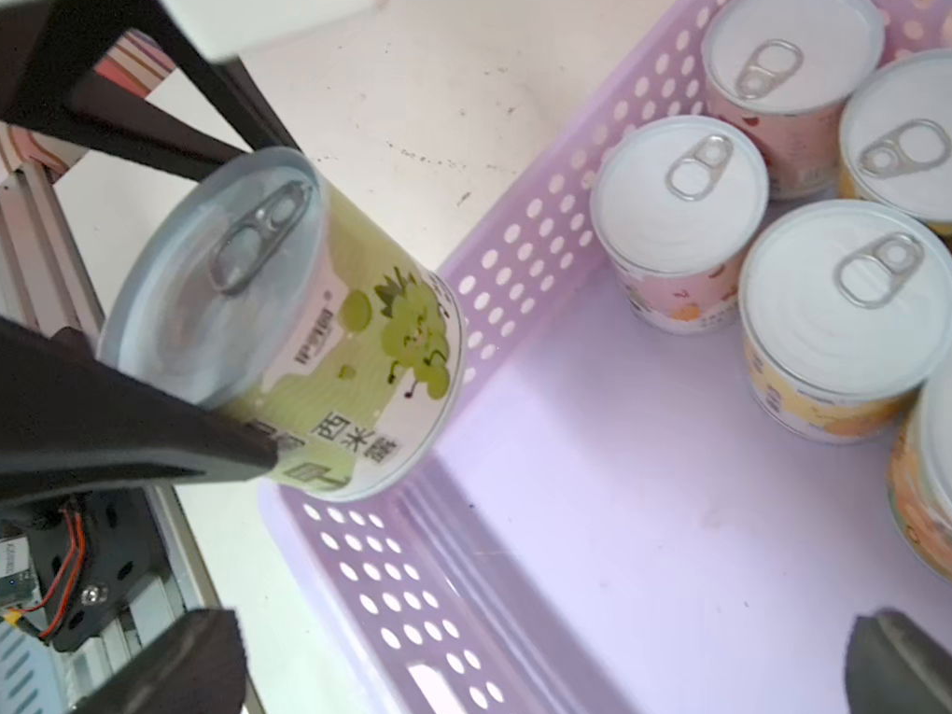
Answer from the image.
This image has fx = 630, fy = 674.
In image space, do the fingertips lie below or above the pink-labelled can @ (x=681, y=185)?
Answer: The fingertips appear below the pink-labelled can @ (x=681, y=185) in the frame.
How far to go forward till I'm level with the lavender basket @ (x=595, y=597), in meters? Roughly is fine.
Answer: Approx. 0.13 meters.
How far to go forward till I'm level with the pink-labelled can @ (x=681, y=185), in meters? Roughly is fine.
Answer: Approx. 0.21 meters.
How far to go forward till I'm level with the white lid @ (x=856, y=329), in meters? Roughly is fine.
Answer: Approx. 0.14 meters.
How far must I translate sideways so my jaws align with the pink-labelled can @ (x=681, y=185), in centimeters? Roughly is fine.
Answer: Something like 5 centimeters right.
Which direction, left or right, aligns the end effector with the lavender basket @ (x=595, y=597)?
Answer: From what I can see, right.
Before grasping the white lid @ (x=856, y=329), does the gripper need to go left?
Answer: no
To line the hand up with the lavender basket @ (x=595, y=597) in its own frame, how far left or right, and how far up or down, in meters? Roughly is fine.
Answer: Move 0.02 meters right and 0.15 meters down.
